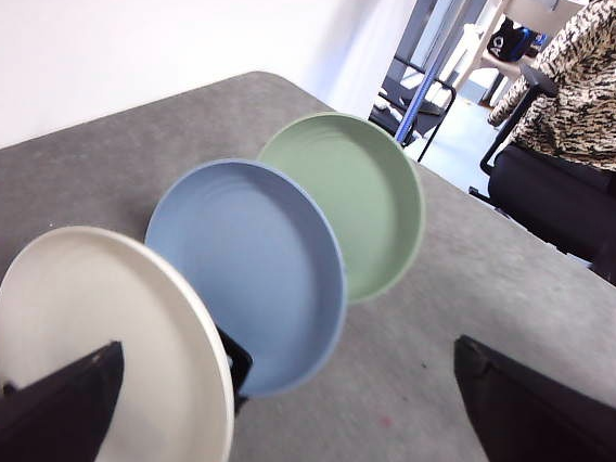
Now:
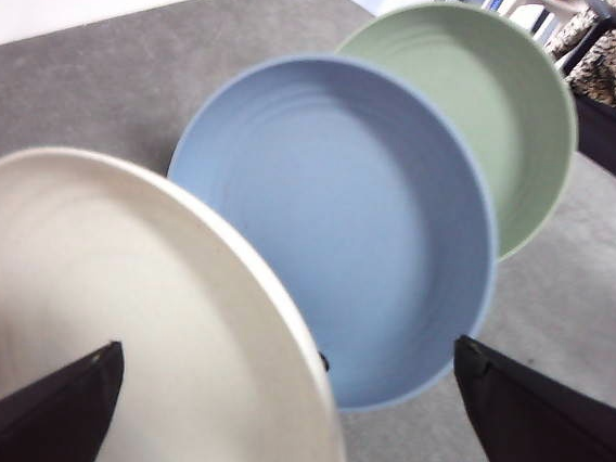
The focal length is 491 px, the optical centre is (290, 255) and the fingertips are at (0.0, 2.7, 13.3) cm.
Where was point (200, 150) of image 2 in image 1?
[168, 218]
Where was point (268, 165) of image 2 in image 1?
[214, 227]
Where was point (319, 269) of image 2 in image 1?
[246, 297]
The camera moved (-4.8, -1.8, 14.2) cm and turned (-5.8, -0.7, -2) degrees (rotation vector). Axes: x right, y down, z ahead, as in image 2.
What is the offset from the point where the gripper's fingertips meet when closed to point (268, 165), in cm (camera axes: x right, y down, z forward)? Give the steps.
Match in image 1: (214, 227)
Lens distortion: small
Without the rotation = (214, 227) rotated by (5.8, 0.7, 2) degrees = (221, 174)
Disparity in x = 221 − 268 = -47 px
Pixels from centre = 221 − 290 = -69 px
Depth = (focal length × move right − pixels from centre × move ahead) ÷ disparity = (491 × (-4.8) − (-69) × 14.2) ÷ (-47) = (-2356.8 − (-979.8)) ÷ (-47) = -1377 ÷ (-47) = 29.3 cm
Right of the camera = (x − centre x) × depth ÷ focal length = (268 − 290) × 29.3 ÷ 491 = -1.3 cm
Down from the camera = (y − centre y) × depth ÷ focal length = (165 − 255) × 29.3 ÷ 491 = -5.4 cm
From the fingertips = (right, down, depth) − fingertips = (-1.3, -5.4, 29.3) − (0.0, 2.7, 13.3) = (-1.3, -8.1, 16.0) cm
Would closing now pinch that exact spot? no
